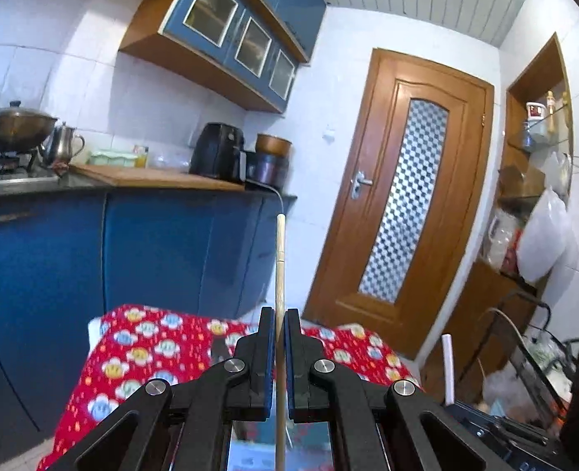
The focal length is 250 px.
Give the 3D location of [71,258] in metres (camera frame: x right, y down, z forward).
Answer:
(-0.513, 0.045, 0.439)

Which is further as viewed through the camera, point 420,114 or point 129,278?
point 420,114

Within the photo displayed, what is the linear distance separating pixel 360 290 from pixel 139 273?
4.224ft

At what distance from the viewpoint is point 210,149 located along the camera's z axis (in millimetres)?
1150

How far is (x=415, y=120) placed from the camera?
131.1 cm

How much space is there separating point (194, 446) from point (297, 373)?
0.144ft

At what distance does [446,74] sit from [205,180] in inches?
63.08

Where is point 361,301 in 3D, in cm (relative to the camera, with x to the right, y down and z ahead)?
(46.3, 41.4, 154.6)

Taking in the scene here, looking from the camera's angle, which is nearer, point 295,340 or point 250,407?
point 250,407

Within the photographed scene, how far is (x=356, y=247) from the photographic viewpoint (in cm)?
152.5

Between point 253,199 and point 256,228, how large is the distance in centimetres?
18.7

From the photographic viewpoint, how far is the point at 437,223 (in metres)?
1.341

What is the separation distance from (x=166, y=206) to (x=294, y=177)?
105.1cm

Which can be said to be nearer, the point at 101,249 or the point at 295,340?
the point at 295,340

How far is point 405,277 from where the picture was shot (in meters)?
1.446

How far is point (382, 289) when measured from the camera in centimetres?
150.8

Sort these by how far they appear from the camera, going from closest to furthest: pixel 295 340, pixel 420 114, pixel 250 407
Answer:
pixel 250 407 → pixel 295 340 → pixel 420 114

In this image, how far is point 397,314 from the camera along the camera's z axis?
1475 mm

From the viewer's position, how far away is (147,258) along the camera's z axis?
2.266 feet

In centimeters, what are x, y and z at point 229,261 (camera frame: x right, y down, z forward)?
(-28.1, 11.9, 116.7)

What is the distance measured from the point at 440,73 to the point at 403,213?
99.7 centimetres

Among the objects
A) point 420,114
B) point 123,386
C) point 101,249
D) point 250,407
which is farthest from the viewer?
point 420,114

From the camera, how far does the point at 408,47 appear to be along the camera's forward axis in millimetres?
1240
